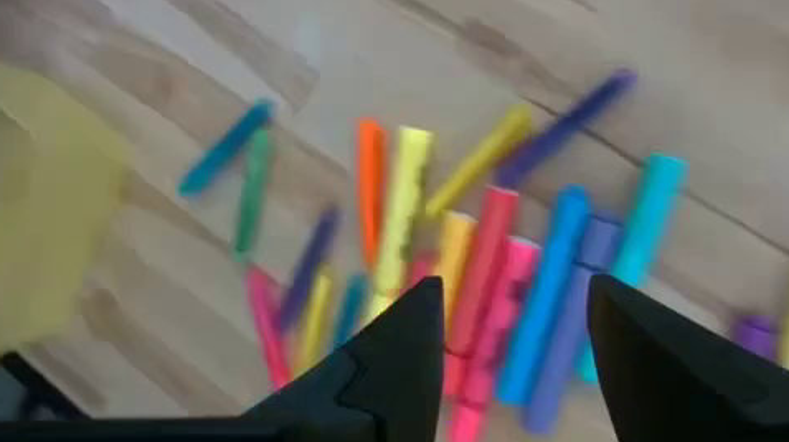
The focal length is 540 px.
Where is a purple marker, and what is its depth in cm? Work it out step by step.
Location: (598, 249)
Opposite edges: (536, 432), (607, 219)
Size in pixels = sqrt((607 - 536)^2 + (432 - 219)^2) = 225 px
Physical size: about 11.9 cm
Distance = focal length * physical size / size in pixels = 540 * 11.9 / 225 = 28.6 cm
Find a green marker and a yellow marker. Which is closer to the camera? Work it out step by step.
Green marker: at (253, 192), depth: about 33.5 cm
Yellow marker: at (509, 132), depth: about 28.5 cm
Compare the depths: 28.5 < 33.5
Closer: yellow marker
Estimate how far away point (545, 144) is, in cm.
28.1
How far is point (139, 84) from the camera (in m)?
0.36
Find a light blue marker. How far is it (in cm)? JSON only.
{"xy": [667, 169], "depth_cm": 25.6}
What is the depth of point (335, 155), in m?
0.32
